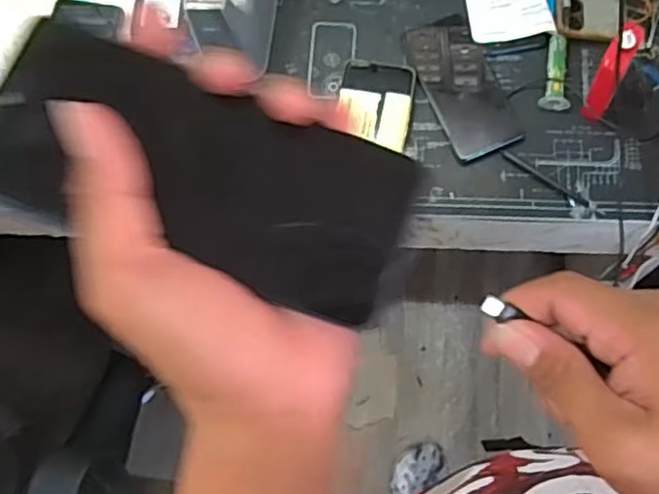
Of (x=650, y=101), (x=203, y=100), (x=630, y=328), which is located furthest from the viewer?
(x=650, y=101)

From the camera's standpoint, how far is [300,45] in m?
0.72

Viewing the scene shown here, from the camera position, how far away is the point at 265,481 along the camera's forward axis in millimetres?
264

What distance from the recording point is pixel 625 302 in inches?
9.60

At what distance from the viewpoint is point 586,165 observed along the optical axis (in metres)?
0.63

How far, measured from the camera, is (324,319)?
0.879 ft

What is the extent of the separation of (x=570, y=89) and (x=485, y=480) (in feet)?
1.43

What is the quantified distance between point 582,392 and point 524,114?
0.46m

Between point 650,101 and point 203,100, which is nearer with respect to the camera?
point 203,100

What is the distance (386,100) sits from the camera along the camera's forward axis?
0.67 m

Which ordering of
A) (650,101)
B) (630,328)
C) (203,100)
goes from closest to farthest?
(630,328) → (203,100) → (650,101)

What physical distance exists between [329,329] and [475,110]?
0.45 meters

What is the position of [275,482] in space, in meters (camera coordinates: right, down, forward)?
(-0.018, 0.092, 0.266)

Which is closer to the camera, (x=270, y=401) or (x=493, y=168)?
(x=270, y=401)

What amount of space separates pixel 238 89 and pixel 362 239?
7.5cm

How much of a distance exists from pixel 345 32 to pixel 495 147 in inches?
8.13

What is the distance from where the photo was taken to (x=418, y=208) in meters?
0.66

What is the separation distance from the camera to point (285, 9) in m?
0.73

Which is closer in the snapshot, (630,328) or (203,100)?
(630,328)

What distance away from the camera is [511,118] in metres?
0.65

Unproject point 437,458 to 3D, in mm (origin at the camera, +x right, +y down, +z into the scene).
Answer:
(223, 426, 1293)

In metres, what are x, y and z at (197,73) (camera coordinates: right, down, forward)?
(-0.047, -0.066, 0.269)

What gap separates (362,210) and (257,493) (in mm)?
118
